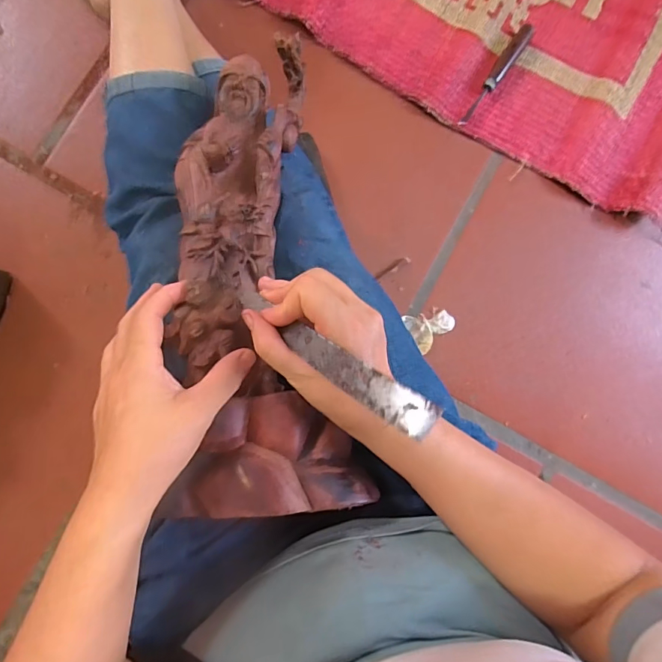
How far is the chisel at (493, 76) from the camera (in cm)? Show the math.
Edge pixels: (532, 25), (458, 125)
Actual size ≈ 17.3 cm
Size in the image = √((532 − 458)² + (125 − 25)²) = 124 px
Focal length ≈ 430 px
Depth = focal length × actual size ÷ size in the image = 430 × 17.3 ÷ 124 = 60.0 cm
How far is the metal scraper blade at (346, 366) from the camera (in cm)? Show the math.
Edge pixels: (238, 294), (432, 426)
Actual size ≈ 14.6 cm
Size in the image = √((432 − 238)² + (426 − 294)²) = 235 px
Depth = focal length × actual size ÷ size in the image = 430 × 14.6 ÷ 235 = 26.7 cm
